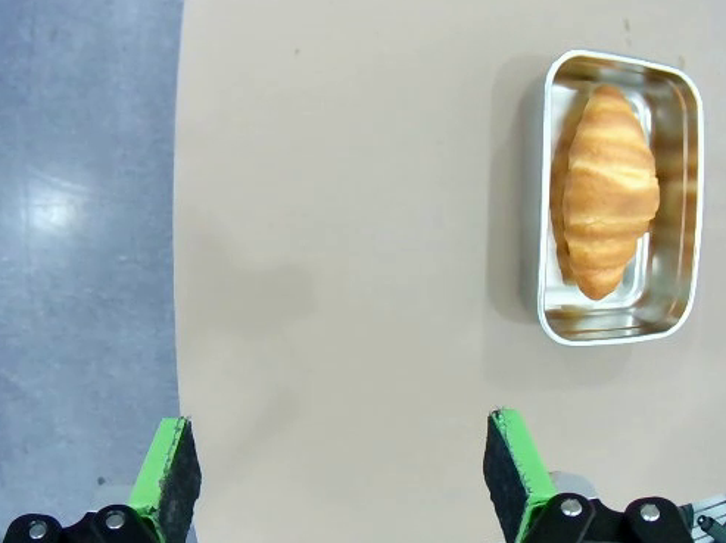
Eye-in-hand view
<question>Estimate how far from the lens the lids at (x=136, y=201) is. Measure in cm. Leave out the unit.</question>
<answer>lids not visible</answer>
<question>What's the z-distance of the uncovered steel tin from the camera, in cm? Leave out the unit.</question>
<answer>37.5</answer>
